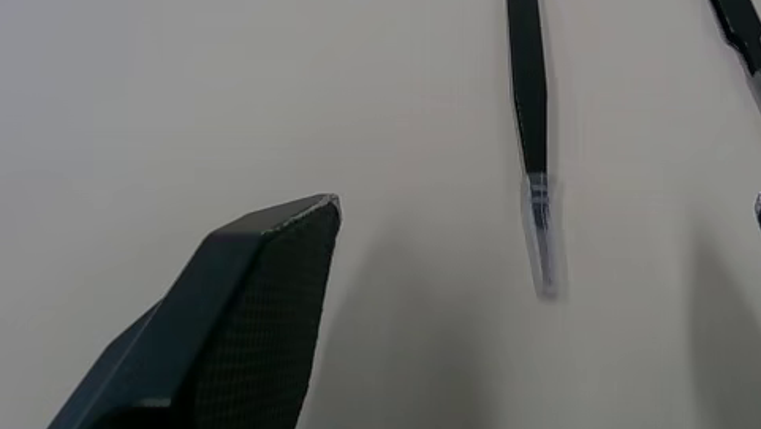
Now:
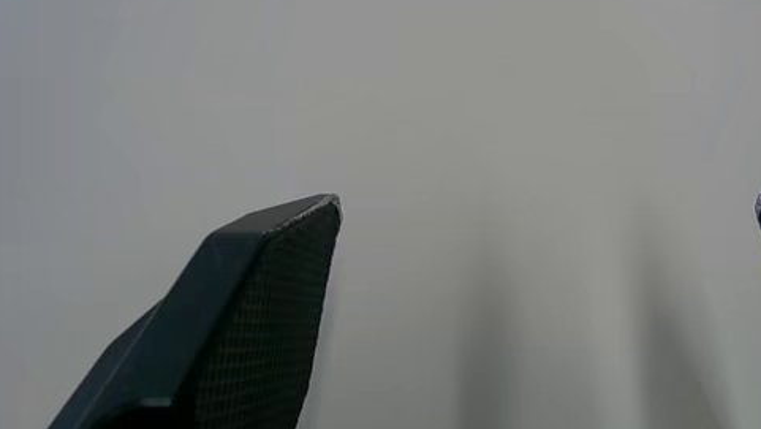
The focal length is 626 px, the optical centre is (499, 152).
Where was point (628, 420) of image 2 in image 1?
out of view
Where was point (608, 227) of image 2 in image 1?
out of view
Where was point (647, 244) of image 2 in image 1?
out of view
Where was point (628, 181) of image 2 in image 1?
out of view
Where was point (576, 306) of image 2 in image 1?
out of view
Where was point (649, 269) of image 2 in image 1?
out of view
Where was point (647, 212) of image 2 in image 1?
out of view
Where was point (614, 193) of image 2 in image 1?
out of view
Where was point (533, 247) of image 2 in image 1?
out of view
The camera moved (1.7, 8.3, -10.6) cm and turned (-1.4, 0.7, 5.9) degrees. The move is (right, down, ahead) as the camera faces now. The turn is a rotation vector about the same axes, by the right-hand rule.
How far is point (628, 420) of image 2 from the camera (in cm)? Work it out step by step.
In image 1: out of view, so can't triangulate
Depth by eye ≈ 13.1 cm
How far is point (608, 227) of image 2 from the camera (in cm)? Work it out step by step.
In image 1: out of view, so can't triangulate
Depth by eye ≈ 15.9 cm
